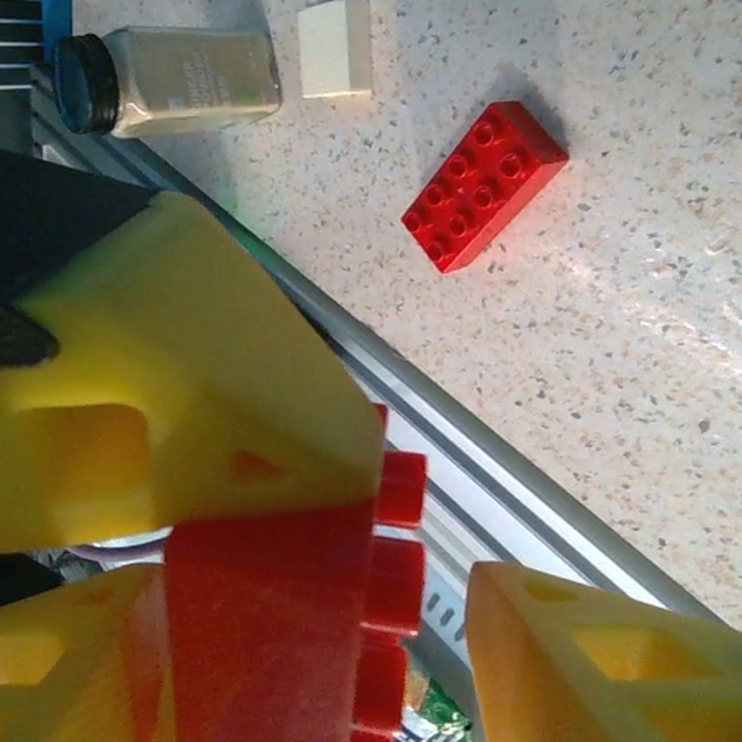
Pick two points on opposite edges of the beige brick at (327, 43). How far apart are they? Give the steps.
Physical size: about 3.3 cm
Edge pixels: (299, 44), (369, 42)
Size in the image = sqrt((369 - 299)^2 + (44 - 42)^2) = 70 px
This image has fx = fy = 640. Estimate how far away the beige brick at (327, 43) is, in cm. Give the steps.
Distance from the camera = focal length * physical size / size in the image = 640 * 3.3 / 70 = 30.2 cm
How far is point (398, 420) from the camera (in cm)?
34.3
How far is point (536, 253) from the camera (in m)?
0.26
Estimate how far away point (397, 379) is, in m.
0.34
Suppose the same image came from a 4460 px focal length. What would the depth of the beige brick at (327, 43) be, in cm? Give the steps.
Distance from the camera = focal length * physical size / size in the image = 4460 * 3.3 / 70 = 210.3 cm
